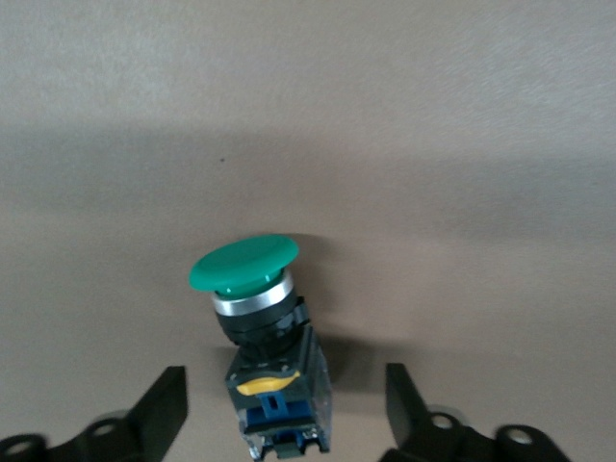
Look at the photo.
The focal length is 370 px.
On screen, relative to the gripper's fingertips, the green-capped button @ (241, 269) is higher.
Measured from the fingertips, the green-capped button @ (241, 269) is 66 mm away.
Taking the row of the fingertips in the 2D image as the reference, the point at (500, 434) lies below it.
